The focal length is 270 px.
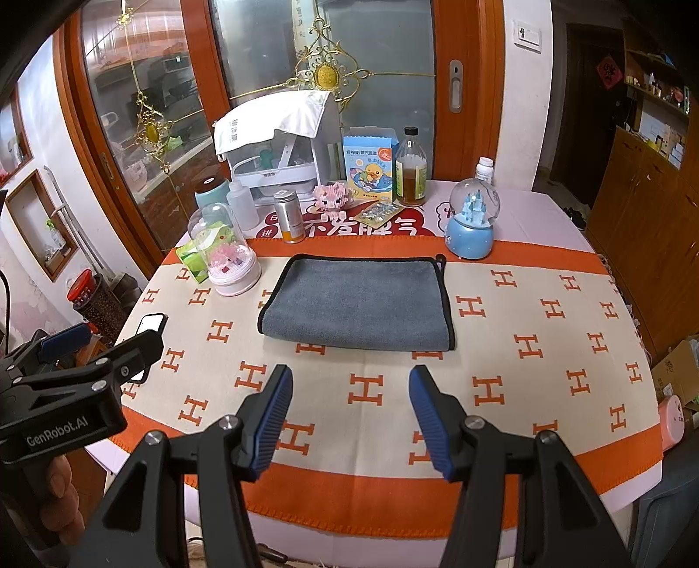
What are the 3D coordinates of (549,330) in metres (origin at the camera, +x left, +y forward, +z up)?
(-0.345, 0.367, -0.051)

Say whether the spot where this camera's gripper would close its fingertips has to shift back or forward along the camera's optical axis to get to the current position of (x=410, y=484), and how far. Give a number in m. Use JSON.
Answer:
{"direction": "forward", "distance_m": 0.130}

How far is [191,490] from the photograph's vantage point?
255 mm

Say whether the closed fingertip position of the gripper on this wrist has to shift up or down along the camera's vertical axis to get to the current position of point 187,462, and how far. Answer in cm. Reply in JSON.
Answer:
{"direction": "down", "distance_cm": 1.7}

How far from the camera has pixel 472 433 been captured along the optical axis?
0.074 metres

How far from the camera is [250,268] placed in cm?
47.5

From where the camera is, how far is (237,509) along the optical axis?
48 mm

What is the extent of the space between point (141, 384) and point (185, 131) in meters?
0.853

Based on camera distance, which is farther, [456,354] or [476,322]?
[476,322]

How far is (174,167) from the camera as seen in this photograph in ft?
2.622

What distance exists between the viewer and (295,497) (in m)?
0.258

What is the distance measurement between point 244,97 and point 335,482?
933mm

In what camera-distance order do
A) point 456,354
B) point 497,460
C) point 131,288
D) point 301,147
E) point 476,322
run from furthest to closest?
point 131,288 > point 301,147 > point 476,322 > point 456,354 > point 497,460

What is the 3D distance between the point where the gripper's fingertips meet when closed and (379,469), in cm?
22.6

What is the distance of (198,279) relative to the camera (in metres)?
0.513

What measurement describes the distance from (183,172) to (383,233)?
2.843 feet

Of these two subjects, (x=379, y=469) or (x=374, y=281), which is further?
(x=374, y=281)

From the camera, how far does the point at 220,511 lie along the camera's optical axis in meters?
0.045

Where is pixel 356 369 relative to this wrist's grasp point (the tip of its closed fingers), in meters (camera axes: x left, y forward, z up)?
(-0.007, 0.241, -0.061)

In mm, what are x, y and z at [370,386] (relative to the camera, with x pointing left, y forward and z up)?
(-27, 351, -117)

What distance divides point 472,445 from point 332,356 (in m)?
0.322

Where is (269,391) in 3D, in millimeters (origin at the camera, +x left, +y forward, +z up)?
(32, 99, -36)

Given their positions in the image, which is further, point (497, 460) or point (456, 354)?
point (456, 354)

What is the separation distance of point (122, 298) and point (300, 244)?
1479mm

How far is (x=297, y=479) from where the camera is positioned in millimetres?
274

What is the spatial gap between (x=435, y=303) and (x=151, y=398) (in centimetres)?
51.7

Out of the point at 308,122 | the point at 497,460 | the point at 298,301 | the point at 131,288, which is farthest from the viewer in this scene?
the point at 131,288
